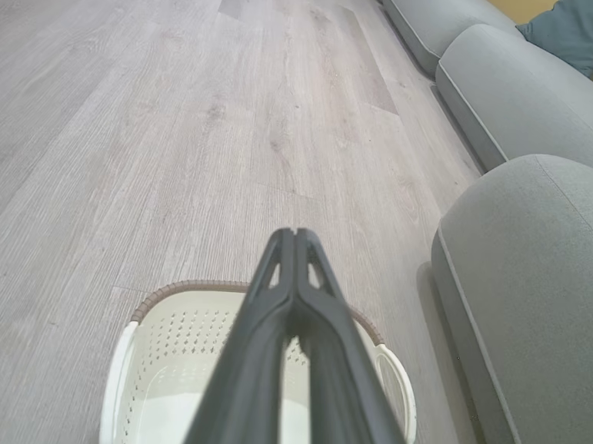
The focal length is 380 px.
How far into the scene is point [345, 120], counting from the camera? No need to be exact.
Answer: 117 centimetres
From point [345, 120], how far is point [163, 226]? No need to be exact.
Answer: 73 centimetres
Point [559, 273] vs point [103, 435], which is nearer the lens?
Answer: point [103, 435]
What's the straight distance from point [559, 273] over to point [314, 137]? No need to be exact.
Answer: 68 centimetres
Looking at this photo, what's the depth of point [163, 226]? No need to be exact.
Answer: 65 centimetres
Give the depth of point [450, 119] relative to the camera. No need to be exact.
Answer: 154 centimetres
